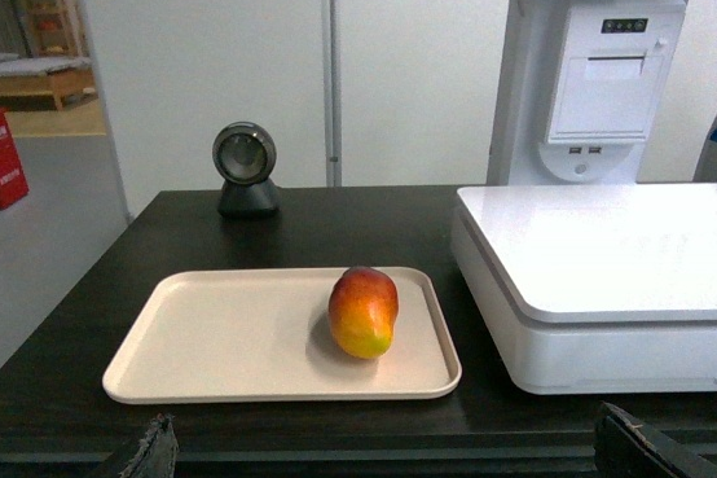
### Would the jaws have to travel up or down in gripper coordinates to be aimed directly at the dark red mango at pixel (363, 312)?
down

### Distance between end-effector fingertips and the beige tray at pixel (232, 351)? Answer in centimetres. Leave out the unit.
39.6

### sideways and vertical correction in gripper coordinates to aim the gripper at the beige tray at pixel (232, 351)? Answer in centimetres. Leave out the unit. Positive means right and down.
-10.2, 21.2

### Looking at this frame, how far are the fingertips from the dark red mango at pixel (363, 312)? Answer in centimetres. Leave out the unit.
34.1

